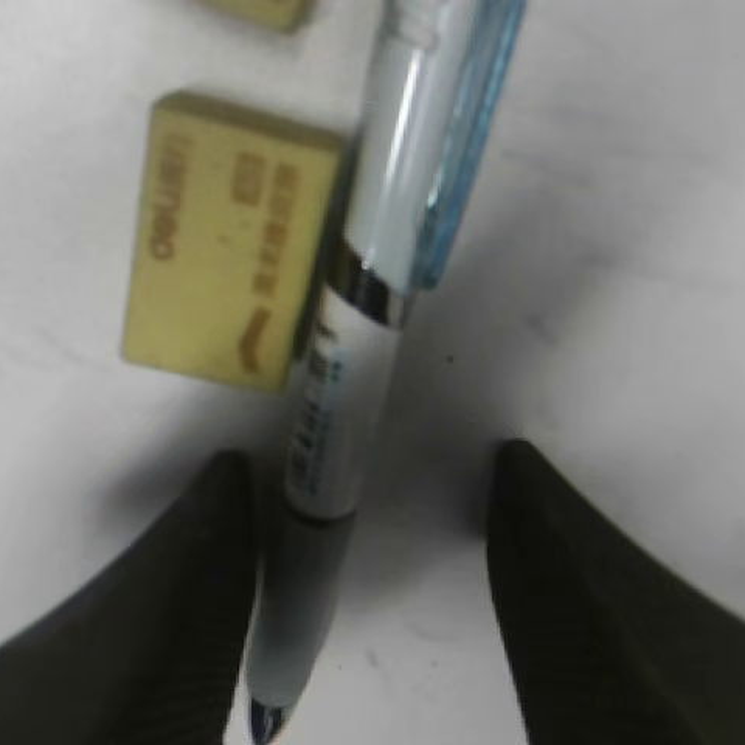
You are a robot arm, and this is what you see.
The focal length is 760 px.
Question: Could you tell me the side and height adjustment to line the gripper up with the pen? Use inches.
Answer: Right 0.3 inches and up 2.7 inches

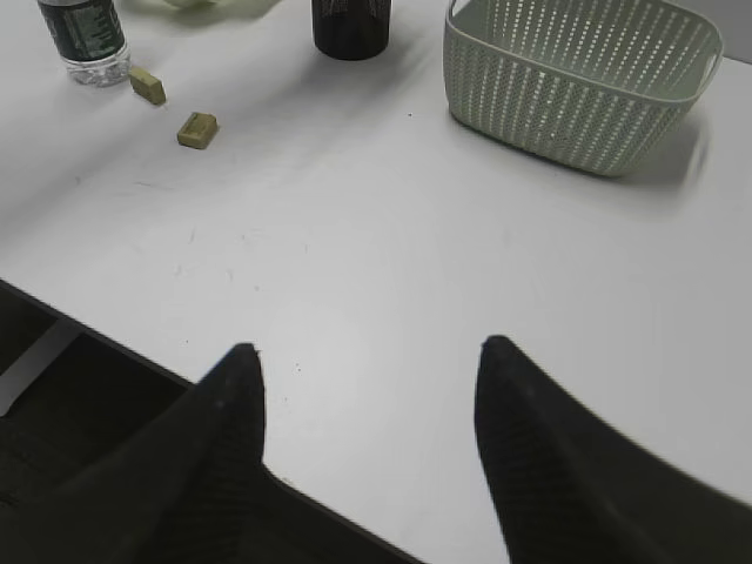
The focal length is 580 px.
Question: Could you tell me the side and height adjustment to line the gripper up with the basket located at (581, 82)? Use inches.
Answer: Right 6.2 inches and up 0.7 inches

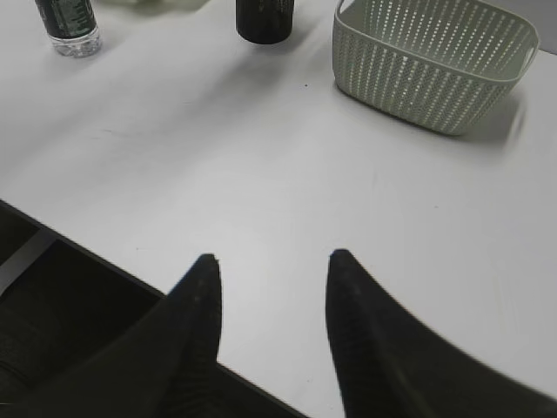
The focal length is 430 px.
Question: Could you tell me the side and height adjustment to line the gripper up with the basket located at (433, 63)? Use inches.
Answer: Right 6.3 inches and up 0.6 inches

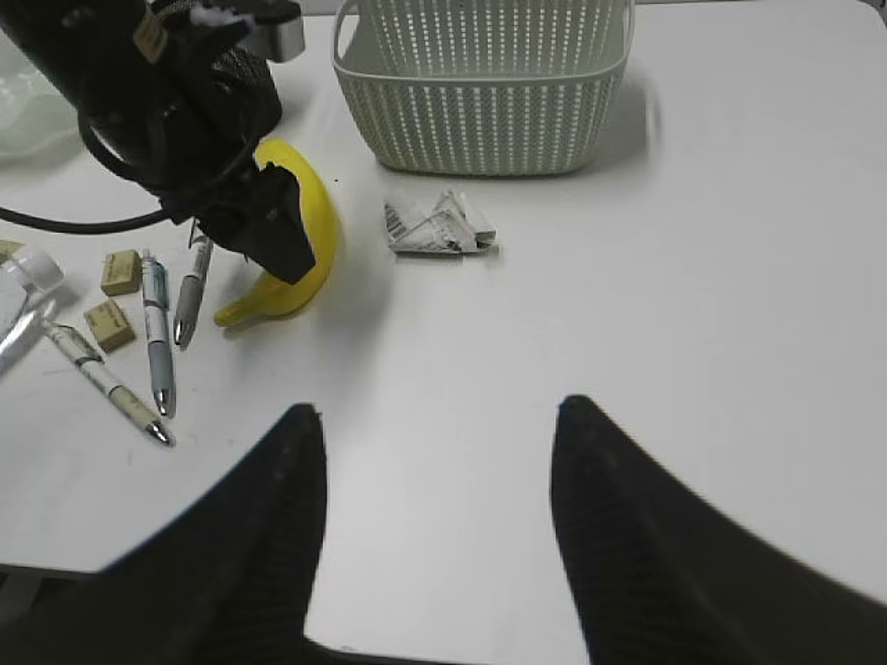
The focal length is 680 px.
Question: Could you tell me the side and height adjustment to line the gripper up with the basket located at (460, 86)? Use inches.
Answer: Right 0.8 inches and up 0.8 inches

